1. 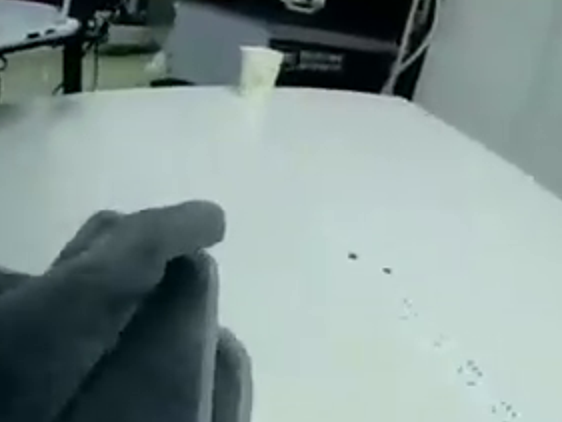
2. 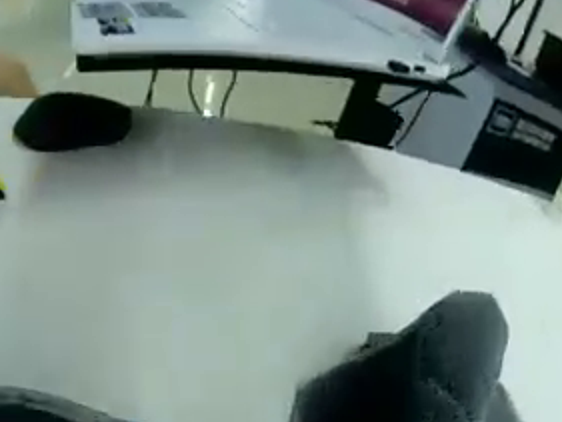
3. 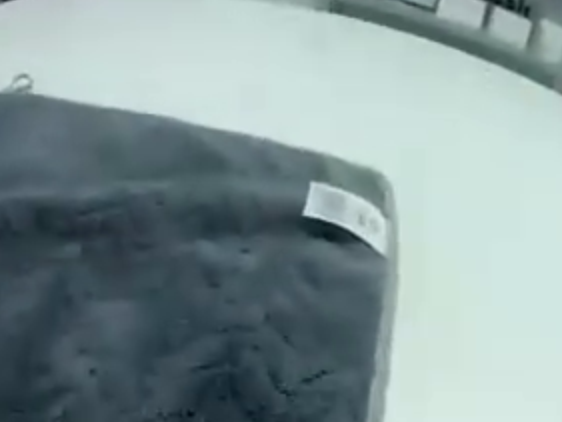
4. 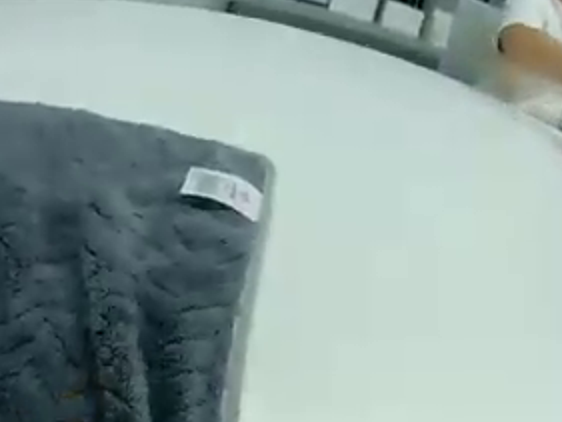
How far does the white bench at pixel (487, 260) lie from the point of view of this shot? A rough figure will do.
0.3 m

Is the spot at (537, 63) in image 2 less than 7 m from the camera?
Yes

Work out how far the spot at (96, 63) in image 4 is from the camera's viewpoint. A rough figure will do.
0.5 m

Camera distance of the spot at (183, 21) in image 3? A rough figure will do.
0.6 m

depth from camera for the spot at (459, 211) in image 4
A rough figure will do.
0.4 m

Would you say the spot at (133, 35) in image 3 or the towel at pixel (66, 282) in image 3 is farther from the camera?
The spot at (133, 35) in image 3

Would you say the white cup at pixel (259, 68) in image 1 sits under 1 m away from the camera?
Yes

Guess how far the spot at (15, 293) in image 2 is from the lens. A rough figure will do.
0.2 m

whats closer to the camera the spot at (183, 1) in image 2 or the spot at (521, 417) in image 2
The spot at (521, 417) in image 2

